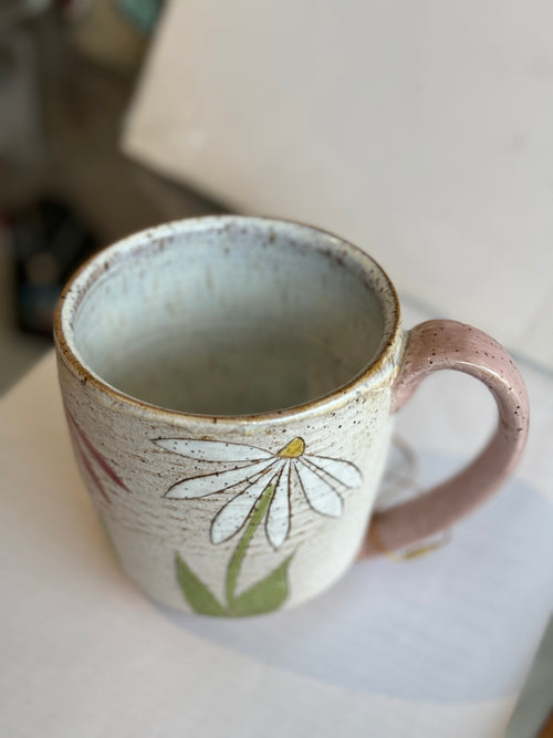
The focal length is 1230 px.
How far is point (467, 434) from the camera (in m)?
0.44
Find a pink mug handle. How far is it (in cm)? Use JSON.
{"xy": [489, 461], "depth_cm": 34.6}
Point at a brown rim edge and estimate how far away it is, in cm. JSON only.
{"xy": [222, 421], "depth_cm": 29.3}
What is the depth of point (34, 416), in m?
0.43
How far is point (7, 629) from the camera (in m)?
0.36
